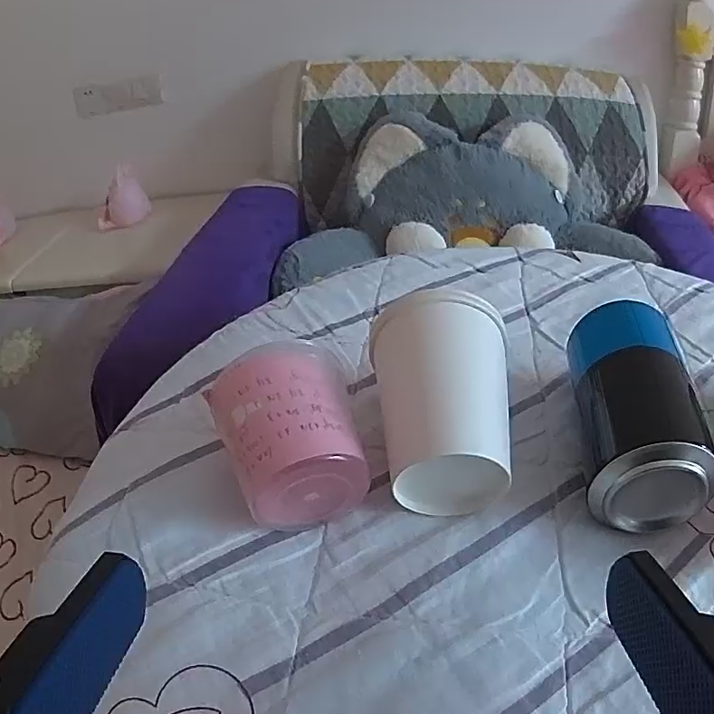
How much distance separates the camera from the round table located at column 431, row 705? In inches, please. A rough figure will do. 7 in
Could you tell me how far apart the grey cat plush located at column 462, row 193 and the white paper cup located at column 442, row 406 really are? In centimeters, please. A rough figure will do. 70 cm
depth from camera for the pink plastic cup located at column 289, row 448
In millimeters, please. 224 mm
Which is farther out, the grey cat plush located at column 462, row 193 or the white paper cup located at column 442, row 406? the grey cat plush
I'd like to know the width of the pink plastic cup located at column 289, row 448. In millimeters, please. 57 mm
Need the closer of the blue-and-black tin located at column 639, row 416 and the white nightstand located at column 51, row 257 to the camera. the blue-and-black tin
